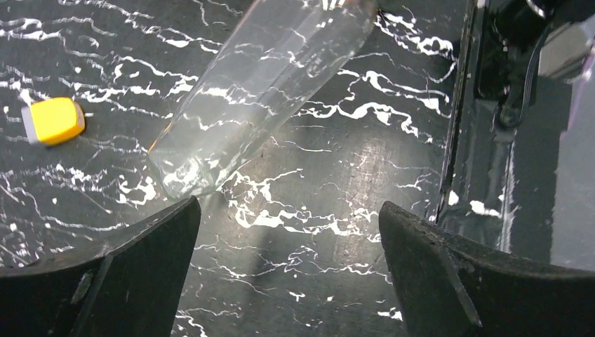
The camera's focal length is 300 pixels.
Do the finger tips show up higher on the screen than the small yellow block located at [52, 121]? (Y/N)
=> N
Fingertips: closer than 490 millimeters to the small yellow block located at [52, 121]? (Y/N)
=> Y
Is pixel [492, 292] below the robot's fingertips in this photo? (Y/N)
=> Y
